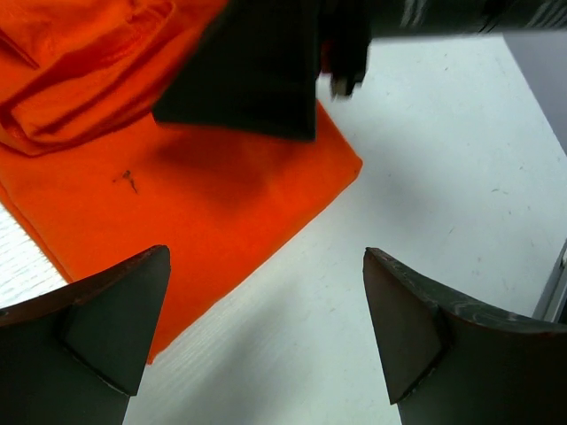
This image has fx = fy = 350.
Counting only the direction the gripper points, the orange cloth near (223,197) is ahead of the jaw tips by 7.3 cm.
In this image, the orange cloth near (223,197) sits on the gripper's left.
